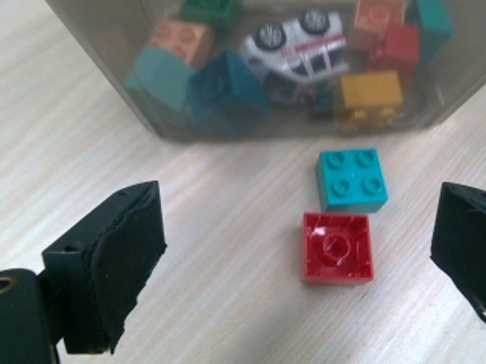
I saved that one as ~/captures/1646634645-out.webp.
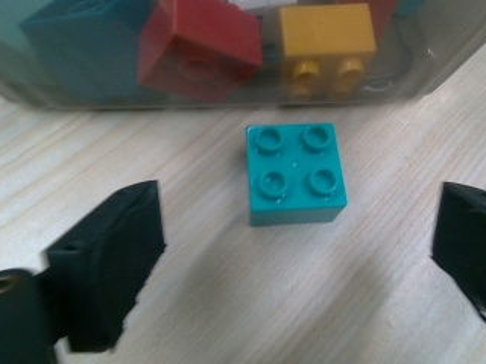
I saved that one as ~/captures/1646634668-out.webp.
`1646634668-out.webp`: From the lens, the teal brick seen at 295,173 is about 11.1cm away.
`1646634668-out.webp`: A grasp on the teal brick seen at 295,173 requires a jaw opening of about 3.2cm.
